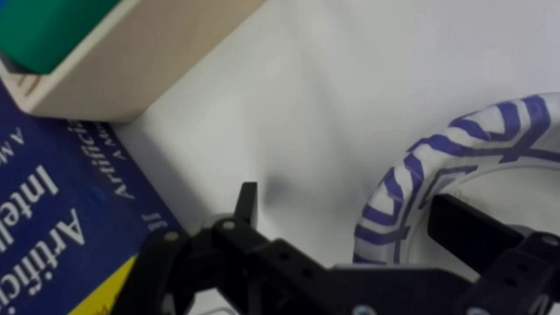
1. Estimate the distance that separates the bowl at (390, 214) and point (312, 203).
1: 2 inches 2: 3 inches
1
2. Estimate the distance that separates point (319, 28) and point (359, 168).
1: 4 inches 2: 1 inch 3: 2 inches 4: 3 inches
4
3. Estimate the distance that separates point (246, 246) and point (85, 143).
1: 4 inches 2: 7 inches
1
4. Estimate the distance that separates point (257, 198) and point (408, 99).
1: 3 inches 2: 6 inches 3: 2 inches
1
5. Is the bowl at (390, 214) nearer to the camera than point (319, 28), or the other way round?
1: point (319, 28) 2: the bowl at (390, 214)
2
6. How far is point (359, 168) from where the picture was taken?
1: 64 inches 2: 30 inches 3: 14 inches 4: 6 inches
4
